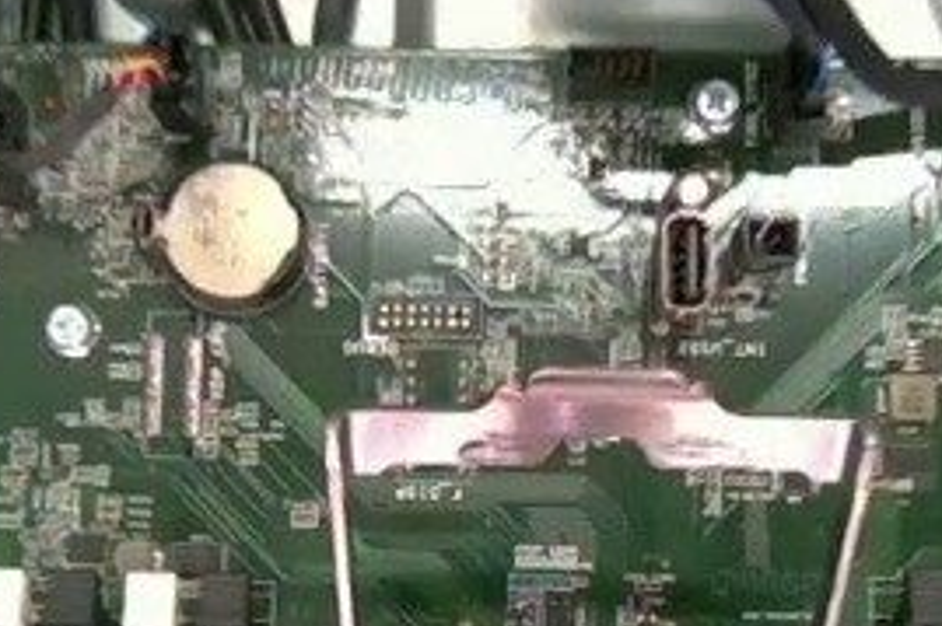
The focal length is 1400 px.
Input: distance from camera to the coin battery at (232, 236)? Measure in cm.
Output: It's roughly 20 centimetres from the lens.
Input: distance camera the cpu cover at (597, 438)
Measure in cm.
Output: I'd estimate 20 centimetres.
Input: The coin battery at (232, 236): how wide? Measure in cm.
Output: 2 centimetres wide.
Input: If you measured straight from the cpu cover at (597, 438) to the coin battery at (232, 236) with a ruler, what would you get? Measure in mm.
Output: 60 millimetres
